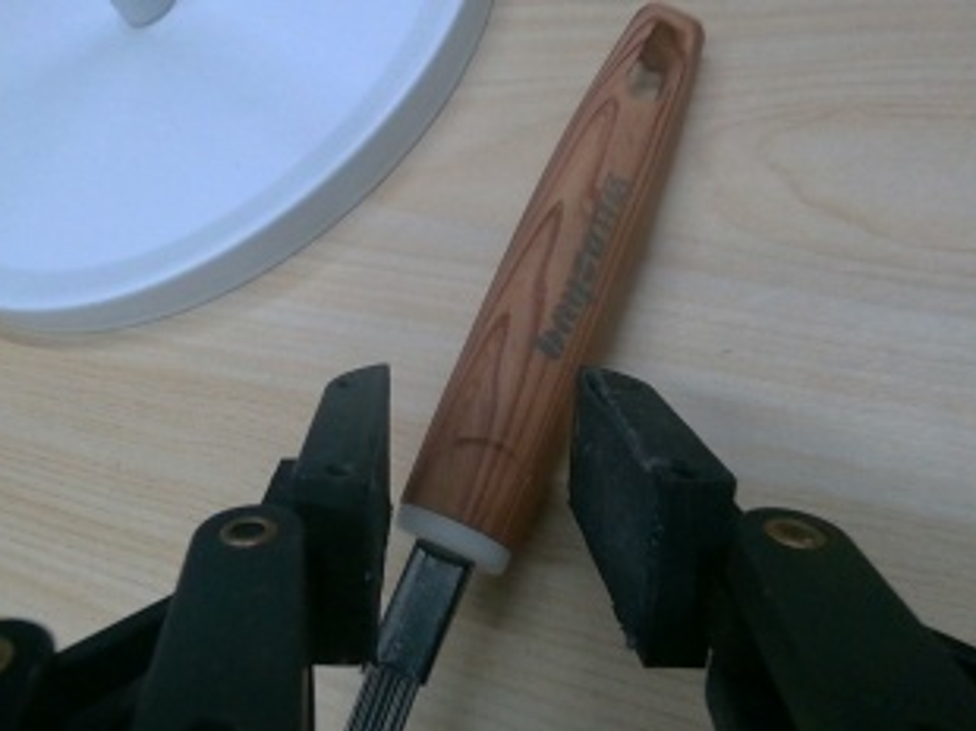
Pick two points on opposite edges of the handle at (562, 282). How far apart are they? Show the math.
True size: about 2.0 cm
Endpoints: (505, 259), (607, 301)
Size in pixels = sqrt((607 - 505)^2 + (301 - 259)^2) = 110 px
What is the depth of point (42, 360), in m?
0.182
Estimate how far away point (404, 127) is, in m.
0.161
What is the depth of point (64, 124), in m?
0.199
